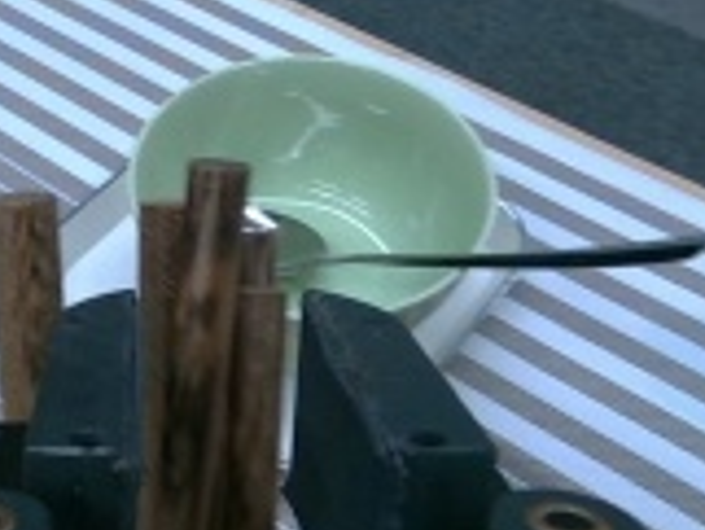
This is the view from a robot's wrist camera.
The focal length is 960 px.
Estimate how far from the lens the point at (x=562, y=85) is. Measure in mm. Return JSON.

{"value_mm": 1380}

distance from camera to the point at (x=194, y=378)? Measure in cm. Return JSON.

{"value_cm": 9.5}

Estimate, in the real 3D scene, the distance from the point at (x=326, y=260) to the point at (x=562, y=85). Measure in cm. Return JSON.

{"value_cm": 109.3}

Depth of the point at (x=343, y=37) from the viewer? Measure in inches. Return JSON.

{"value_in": 18.8}

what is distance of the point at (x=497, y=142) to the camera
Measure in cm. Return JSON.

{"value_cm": 44.1}

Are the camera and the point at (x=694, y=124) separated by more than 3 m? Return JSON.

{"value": false}

